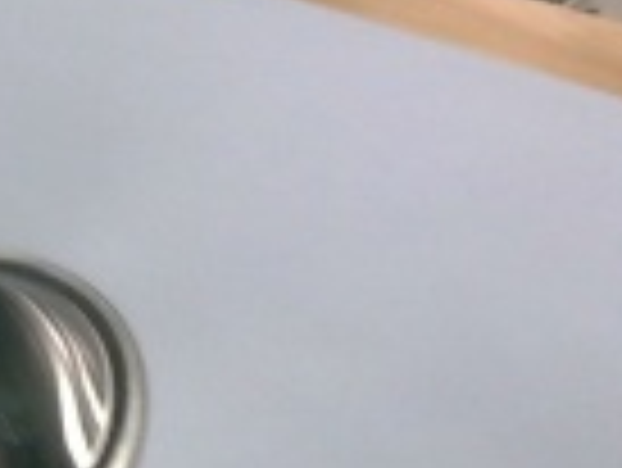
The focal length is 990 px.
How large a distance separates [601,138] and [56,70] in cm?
23.0

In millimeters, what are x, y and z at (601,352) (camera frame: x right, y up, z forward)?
(84, -34, 285)

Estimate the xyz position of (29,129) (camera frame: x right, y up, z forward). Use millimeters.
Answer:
(-110, 42, 395)

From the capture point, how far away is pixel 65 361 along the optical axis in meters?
0.292

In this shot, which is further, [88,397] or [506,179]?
[506,179]

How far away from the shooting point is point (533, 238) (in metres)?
0.324

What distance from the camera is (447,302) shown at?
1.004ft

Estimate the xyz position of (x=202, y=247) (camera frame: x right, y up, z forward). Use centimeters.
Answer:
(-3.6, -0.4, 33.3)

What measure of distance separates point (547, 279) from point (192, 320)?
0.362 feet

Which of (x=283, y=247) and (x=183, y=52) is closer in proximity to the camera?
(x=283, y=247)

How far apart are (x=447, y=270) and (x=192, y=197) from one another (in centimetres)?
9.7

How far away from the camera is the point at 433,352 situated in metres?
0.290

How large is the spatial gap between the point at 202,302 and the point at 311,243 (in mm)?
42

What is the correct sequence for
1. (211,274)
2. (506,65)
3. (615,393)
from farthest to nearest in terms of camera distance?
(506,65)
(211,274)
(615,393)

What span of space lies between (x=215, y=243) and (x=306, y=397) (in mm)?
75

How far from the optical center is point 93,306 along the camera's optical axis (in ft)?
1.010

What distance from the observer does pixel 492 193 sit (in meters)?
0.343

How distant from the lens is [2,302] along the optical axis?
307 mm

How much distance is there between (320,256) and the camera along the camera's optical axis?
32.6cm

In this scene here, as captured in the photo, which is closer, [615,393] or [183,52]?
[615,393]

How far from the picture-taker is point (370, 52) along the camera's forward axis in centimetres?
41.9

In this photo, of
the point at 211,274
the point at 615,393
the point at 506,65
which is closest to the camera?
the point at 615,393

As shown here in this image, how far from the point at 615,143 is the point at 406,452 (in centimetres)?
15.6
